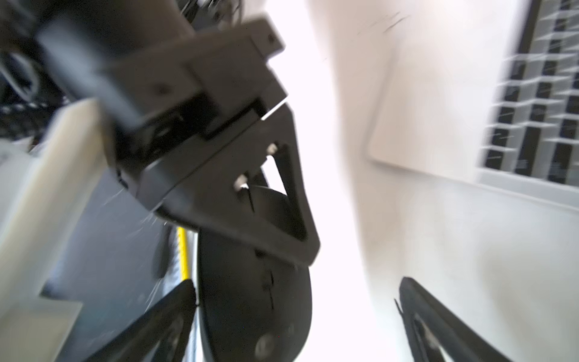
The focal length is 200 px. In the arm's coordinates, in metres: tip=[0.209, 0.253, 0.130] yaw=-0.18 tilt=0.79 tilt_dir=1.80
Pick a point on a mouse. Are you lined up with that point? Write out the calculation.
Mouse: at (250, 297)
Going straight down, the gripper lands at: (306, 285)
Gap right in the picture ≈ -0.021 m
Gap up in the picture ≈ -0.002 m
Picture right, in the arm's axes = (cos(yaw), sin(yaw)) = (cos(-0.18), sin(-0.18)) = (0.984, -0.179)
Picture up, in the arm's axes = (-sin(yaw), cos(yaw)) = (0.179, 0.984)
Move = gap right · picture right + gap up · picture up = -0.021 · (0.984, -0.179) + (-0.002) · (0.179, 0.984) = (-0.021, 0.002) m
Target = tip + move = (0.209, 0.253) + (-0.021, 0.002) = (0.188, 0.255) m
Distance to move = √((-0.021)² + 0.002²) = 0.021 m
Lined up (within 0.02 m)? 0.021 ≥ 0.02, so no
